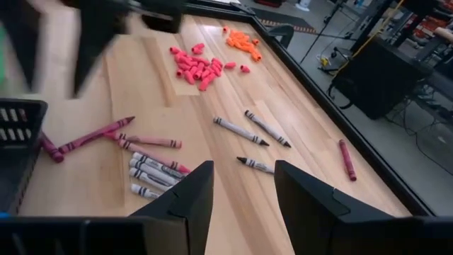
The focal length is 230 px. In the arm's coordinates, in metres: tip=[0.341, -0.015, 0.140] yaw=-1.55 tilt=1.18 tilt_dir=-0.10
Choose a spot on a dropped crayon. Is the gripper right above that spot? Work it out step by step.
Dropped crayon: pixel (257, 120)
Spot straight below the gripper: below the picture
Error right in the picture ~ 0.083 m
Error up in the picture ~ 0.211 m
Picture right, in the arm's axes = (cos(yaw), sin(yaw)) = (cos(-1.55), sin(-1.55)) = (0.021, -1.000)
Picture up, in the arm's axes = (-sin(yaw), cos(yaw)) = (1.000, 0.021)
Move = error right * picture right + error up * picture up = 0.083 * (0.021, -1.000) + 0.211 * (1.000, 0.021) = (0.213, -0.079) m
Goal = tip + move = (0.341, -0.015) + (0.213, -0.079) = (0.554, -0.094) m
Distance to move = sqrt(0.213**2 + (-0.079)**2) = 0.227 m
Lined up (within 0.02 m)? 0.227 >= 0.02, so no
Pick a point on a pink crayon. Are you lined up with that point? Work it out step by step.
Pink crayon: pixel (124, 144)
Spot straight below the gripper: below the picture
Error right in the picture ~ -0.094 m
Error up in the picture ~ 0.114 m
Picture right, in the arm's axes = (cos(yaw), sin(yaw)) = (cos(-1.55), sin(-1.55)) = (0.021, -1.000)
Picture up, in the arm's axes = (-sin(yaw), cos(yaw)) = (1.000, 0.021)
Move = error right * picture right + error up * picture up = -0.094 * (0.021, -1.000) + 0.114 * (1.000, 0.021) = (0.112, 0.096) m
Goal = tip + move = (0.341, -0.015) + (0.112, 0.096) = (0.453, 0.081) m
Distance to move = sqrt(0.112**2 + 0.096**2) = 0.148 m
Lined up (within 0.02 m)? 0.148 >= 0.02, so no
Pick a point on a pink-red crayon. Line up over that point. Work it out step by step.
Pink-red crayon: pixel (347, 159)
Spot straight below the gripper: below the picture
Error right in the picture ~ 0.241 m
Error up in the picture ~ 0.170 m
Picture right, in the arm's axes = (cos(yaw), sin(yaw)) = (cos(-1.55), sin(-1.55)) = (0.021, -1.000)
Picture up, in the arm's axes = (-sin(yaw), cos(yaw)) = (1.000, 0.021)
Move = error right * picture right + error up * picture up = 0.241 * (0.021, -1.000) + 0.170 * (1.000, 0.021) = (0.175, -0.237) m
Goal = tip + move = (0.341, -0.015) + (0.175, -0.237) = (0.516, -0.252) m
Distance to move = sqrt(0.175**2 + (-0.237)**2) = 0.295 m
Already lined up (within 0.02 m)? 0.295 >= 0.02, so no
